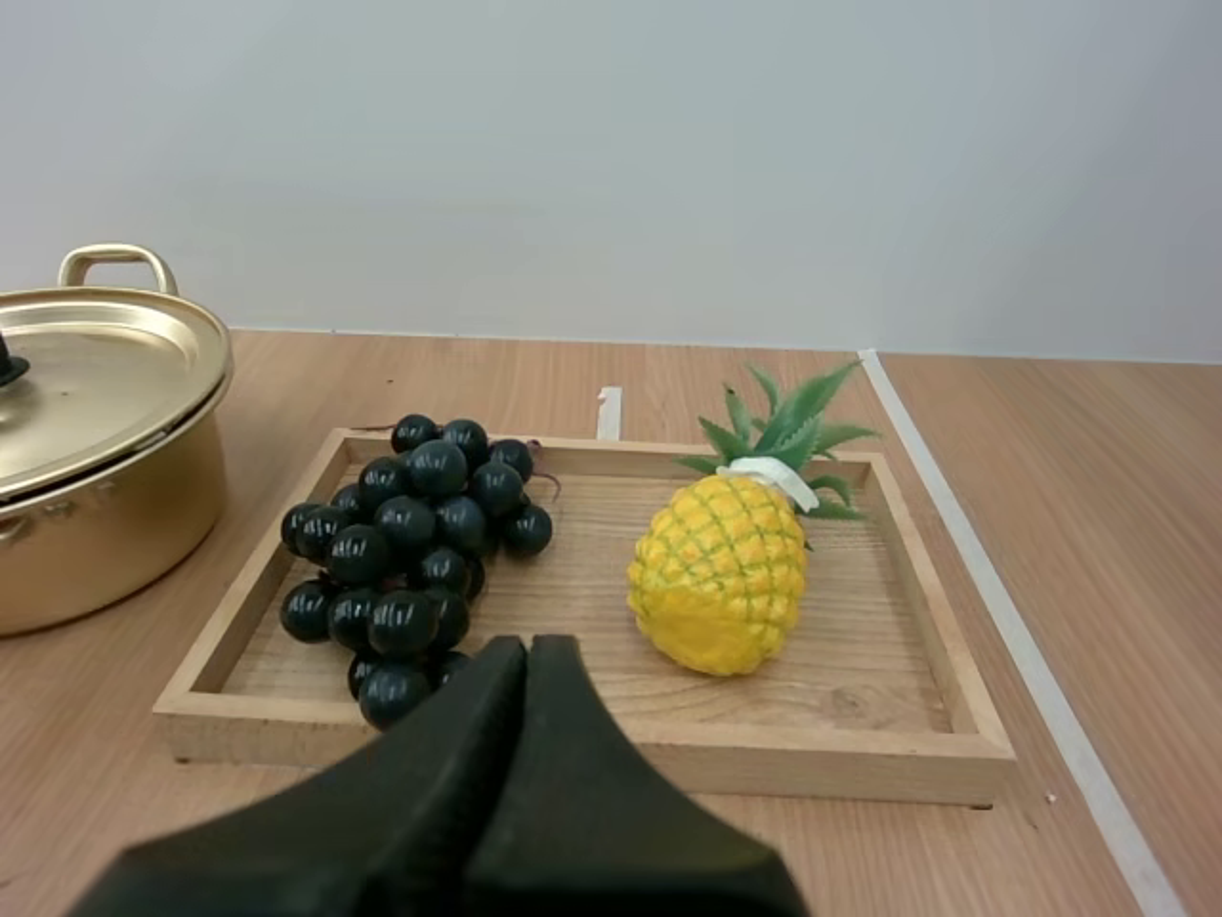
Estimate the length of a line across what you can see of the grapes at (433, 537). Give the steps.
Physical span: about 11.0 cm
Edge pixels: (317, 643), (530, 449)
Apparent span = sqrt((530 - 317)^2 + (643 - 449)^2) = 288 px
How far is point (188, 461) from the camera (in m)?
0.286
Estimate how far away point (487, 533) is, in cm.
28.0
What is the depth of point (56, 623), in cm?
27.5
